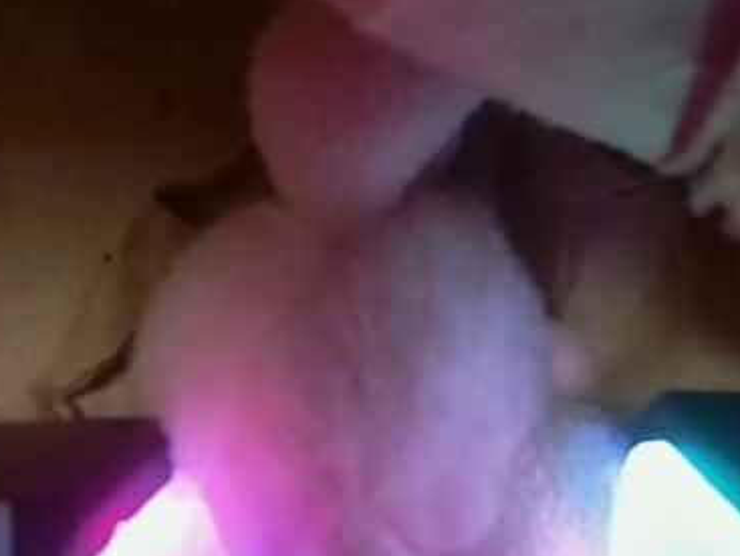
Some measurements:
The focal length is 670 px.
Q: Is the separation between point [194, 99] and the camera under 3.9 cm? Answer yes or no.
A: no
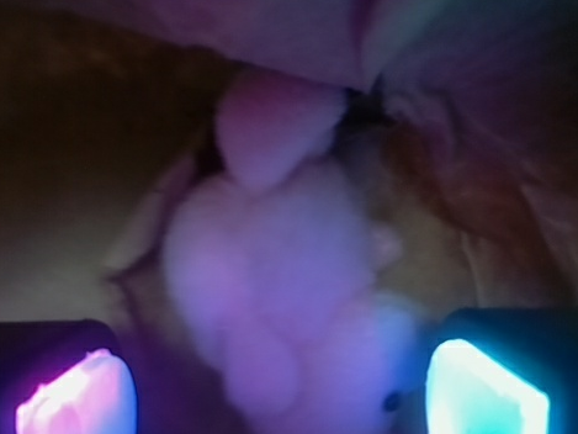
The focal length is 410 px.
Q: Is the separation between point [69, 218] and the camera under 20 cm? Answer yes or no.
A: yes
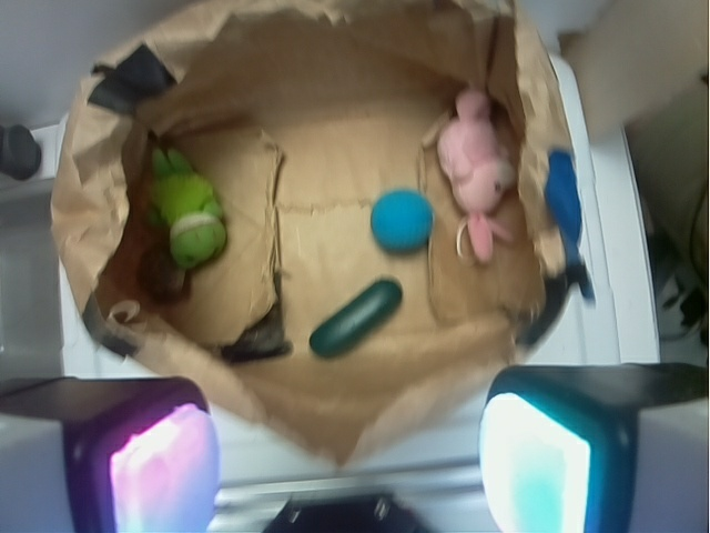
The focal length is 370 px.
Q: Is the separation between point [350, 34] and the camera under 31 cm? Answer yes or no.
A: yes
